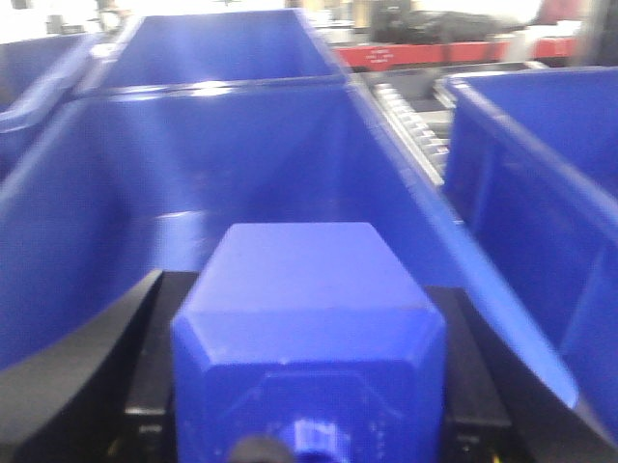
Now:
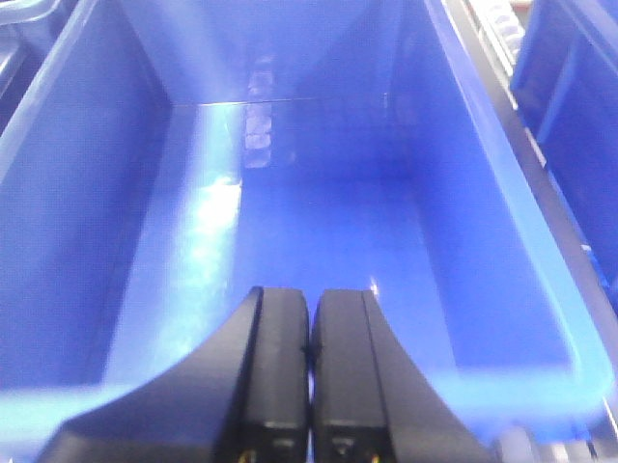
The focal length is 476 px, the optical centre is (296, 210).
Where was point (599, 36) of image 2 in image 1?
[509, 137]
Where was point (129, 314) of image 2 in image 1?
hidden
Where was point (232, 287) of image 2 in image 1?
hidden
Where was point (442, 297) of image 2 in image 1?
hidden
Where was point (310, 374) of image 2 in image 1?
moved
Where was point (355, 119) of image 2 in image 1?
[309, 222]
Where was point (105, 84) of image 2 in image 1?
[71, 191]
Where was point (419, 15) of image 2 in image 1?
[359, 128]
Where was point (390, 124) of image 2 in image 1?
hidden
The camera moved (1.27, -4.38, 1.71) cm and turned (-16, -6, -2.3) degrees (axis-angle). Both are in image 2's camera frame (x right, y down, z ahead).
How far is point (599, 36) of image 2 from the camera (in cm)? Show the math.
In image 1: (509, 137)
Lens distortion: small
With the camera's turn undone = (509, 137) rotated by (16, 6, 2.3) degrees = (601, -7)
Shift in y = -7 - 36 = -43 px
Pixels from centre = -7 - 210 = -217 px
Depth = (focal length × move down - pixels from centre × move ahead) / shift = (476 × (-4.38) - (-217) × 1.71) / (-43) = (-2084.88 - (-371.07)) / (-43) = -1713.81 / (-43) = 39.9 cm
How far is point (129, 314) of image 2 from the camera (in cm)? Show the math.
In image 1: hidden, so can't triangulate
Estimated depth ≈ 43.2 cm
